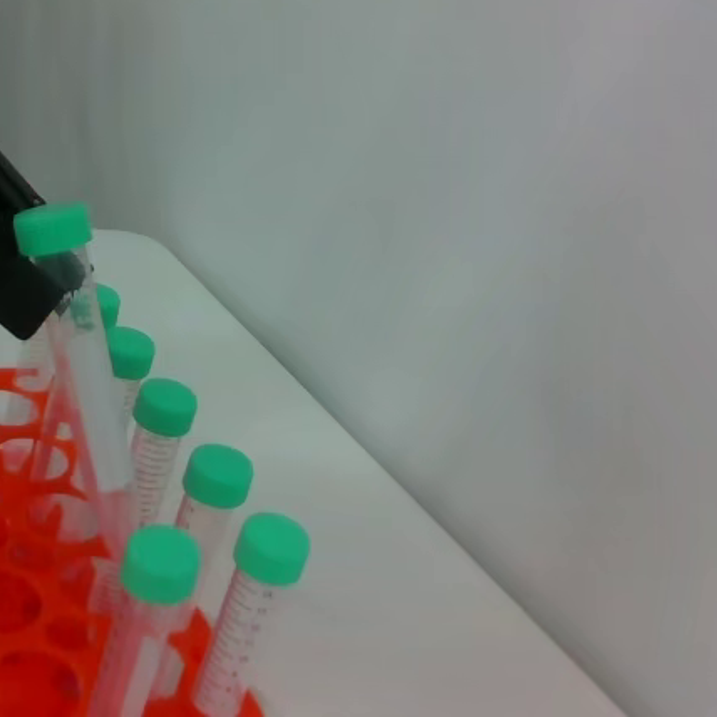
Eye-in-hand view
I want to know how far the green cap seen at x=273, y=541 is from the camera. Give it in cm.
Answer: That's 27.9 centimetres.
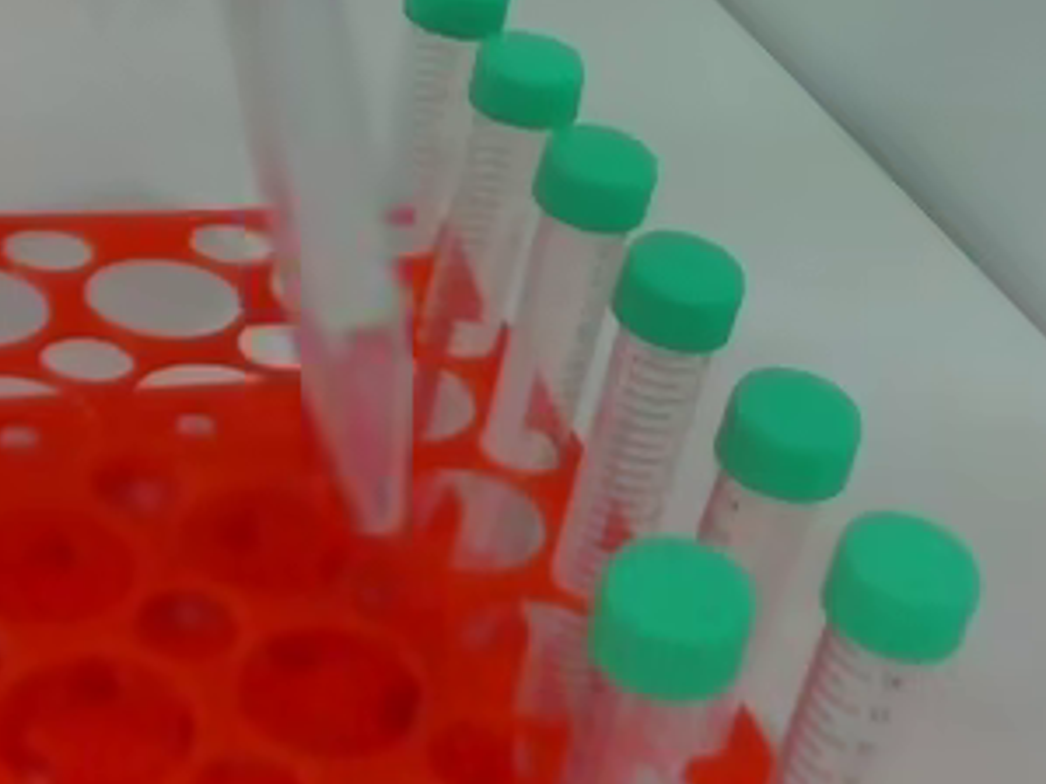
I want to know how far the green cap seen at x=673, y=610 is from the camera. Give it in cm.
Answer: That's 26.1 centimetres.
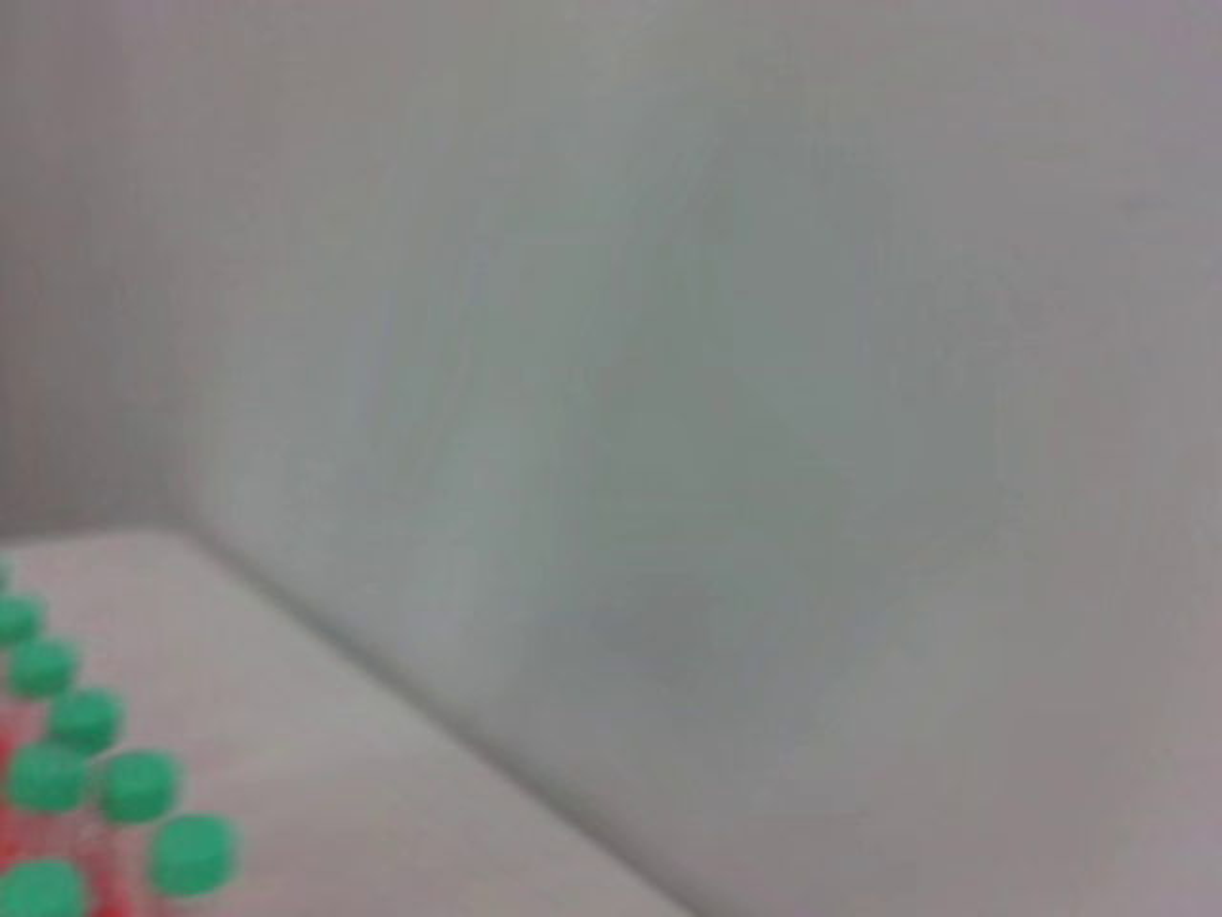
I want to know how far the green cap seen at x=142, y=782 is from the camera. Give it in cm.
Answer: That's 30.0 centimetres.
